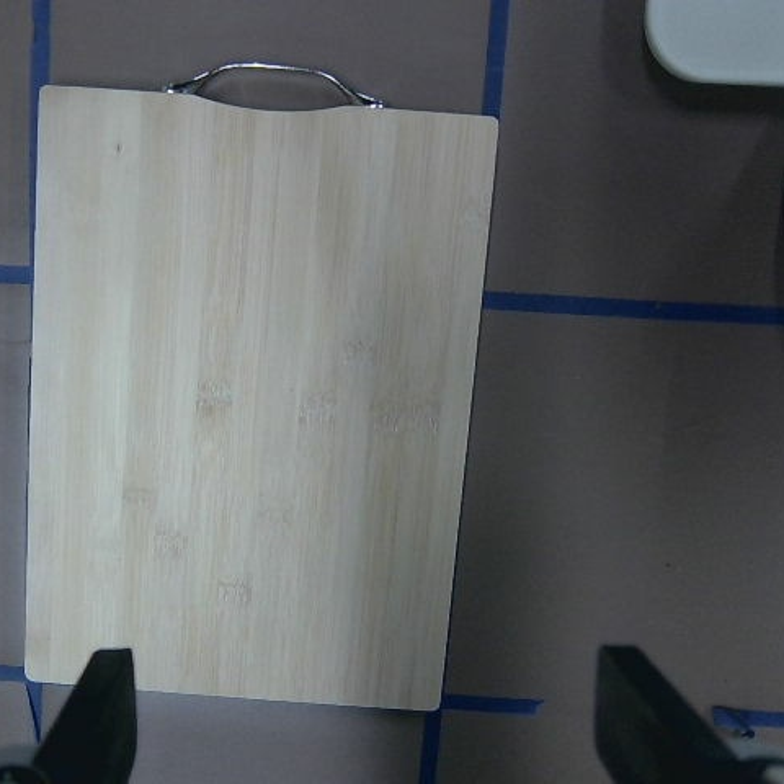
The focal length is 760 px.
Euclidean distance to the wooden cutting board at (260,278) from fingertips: 279 millimetres.
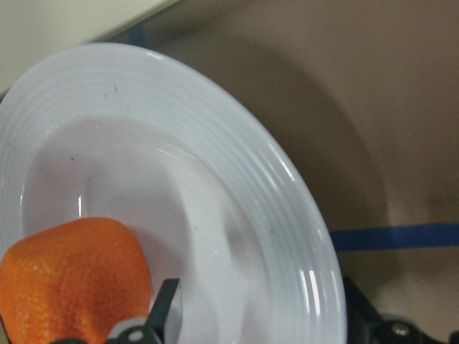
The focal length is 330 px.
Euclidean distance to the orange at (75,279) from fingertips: 81 millimetres.
